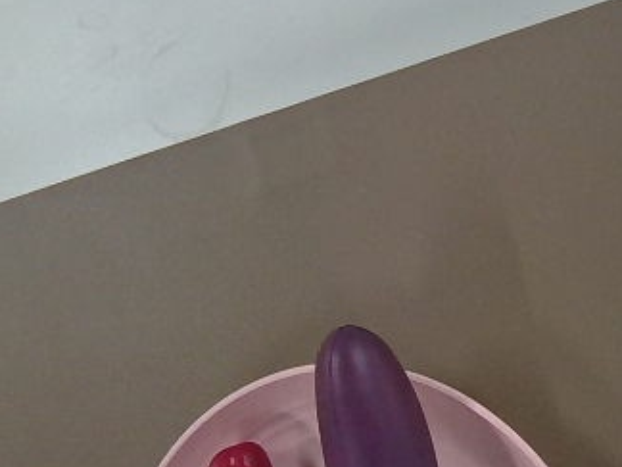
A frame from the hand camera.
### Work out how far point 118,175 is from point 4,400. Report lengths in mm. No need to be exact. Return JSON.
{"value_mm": 122}

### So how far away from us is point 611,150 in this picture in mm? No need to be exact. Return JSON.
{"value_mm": 334}

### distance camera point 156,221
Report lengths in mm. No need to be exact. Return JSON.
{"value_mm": 416}

